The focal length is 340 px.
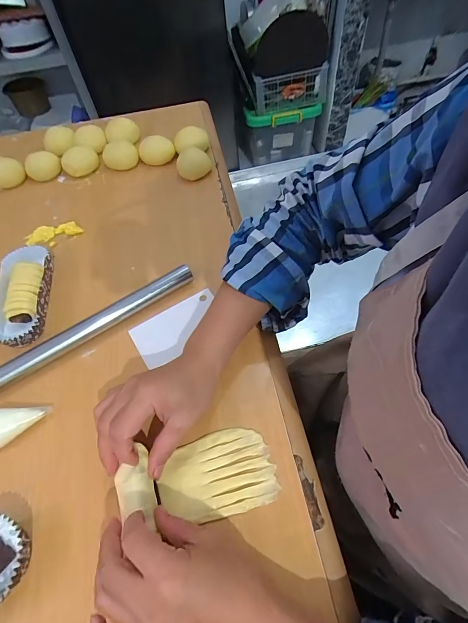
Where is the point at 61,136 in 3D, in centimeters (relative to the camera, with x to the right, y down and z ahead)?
(-31.5, -31.9, 61.7)

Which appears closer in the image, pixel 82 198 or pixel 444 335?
pixel 444 335

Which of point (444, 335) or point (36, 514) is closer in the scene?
point (444, 335)

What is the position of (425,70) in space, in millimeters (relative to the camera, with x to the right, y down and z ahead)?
(1176, -1484, 2073)

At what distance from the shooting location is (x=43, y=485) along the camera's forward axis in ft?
1.059

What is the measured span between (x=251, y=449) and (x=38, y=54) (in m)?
1.831

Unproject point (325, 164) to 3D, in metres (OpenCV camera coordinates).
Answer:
(0.088, -0.141, 0.322)

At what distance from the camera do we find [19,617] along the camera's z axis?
0.270 metres

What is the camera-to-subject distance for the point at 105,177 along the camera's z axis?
58.1 cm

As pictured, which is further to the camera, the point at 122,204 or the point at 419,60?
the point at 419,60

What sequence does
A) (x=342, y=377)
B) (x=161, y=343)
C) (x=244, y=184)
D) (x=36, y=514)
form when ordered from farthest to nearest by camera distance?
(x=244, y=184), (x=342, y=377), (x=161, y=343), (x=36, y=514)

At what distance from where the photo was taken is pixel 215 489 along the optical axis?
0.998ft

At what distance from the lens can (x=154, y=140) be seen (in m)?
0.565

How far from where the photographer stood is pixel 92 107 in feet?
6.250

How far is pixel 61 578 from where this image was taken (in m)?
0.286

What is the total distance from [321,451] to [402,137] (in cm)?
34.3

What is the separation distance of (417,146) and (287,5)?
5.172ft

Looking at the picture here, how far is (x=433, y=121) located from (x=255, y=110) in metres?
1.553

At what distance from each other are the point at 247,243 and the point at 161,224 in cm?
23.9

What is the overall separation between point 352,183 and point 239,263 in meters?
0.123

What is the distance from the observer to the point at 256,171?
0.989 meters

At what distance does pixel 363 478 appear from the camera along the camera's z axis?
0.270 m

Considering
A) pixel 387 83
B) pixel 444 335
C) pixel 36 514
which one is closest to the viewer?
pixel 444 335
